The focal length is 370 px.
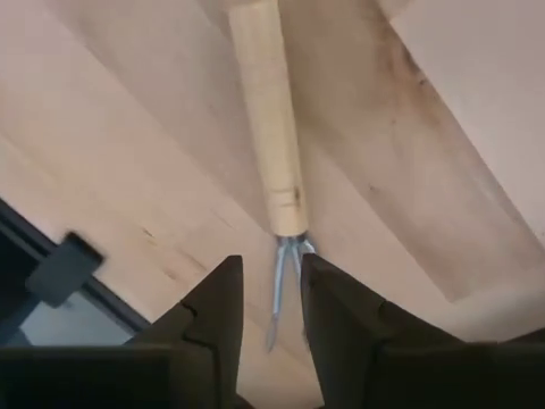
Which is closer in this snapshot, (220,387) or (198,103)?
(220,387)

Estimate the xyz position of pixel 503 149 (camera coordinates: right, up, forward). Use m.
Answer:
(0.088, 0.021, 0.149)

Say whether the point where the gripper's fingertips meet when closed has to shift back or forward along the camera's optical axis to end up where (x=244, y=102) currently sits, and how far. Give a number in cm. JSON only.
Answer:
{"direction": "forward", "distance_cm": 4.0}

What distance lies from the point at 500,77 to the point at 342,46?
5.6cm

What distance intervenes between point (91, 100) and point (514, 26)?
0.530 feet

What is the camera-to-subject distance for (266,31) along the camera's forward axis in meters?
0.121

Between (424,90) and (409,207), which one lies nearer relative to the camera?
(424,90)

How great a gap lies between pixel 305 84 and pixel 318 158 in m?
0.031

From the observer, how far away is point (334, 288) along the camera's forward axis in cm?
8.3

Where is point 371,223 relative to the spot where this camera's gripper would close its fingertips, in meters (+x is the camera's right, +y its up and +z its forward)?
(0.044, 0.011, 0.062)

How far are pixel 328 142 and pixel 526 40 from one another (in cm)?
7.2

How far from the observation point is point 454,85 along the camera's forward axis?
13.9 cm

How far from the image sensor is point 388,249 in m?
0.178

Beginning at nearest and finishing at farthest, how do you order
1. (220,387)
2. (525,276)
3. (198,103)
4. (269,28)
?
(220,387) → (269,28) → (198,103) → (525,276)

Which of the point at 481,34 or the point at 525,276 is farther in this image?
the point at 525,276

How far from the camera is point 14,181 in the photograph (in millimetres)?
181

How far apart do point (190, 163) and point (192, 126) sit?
17 millimetres

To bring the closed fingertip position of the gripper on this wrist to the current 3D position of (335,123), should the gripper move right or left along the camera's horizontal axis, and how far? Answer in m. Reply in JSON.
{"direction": "right", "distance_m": 0.024}

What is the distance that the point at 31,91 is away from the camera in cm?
15.5

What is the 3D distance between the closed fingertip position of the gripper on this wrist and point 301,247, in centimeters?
7.3

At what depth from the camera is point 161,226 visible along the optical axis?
18.5 centimetres

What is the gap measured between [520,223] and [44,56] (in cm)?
21.3

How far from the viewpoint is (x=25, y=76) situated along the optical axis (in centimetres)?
15.2

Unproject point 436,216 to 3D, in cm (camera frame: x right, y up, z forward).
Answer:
(7.1, -0.5, 16.7)

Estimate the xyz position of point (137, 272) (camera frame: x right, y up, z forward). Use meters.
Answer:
(-0.077, -0.038, 0.203)

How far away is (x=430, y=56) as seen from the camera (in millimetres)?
135

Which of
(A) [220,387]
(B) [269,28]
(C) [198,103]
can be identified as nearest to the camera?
(A) [220,387]
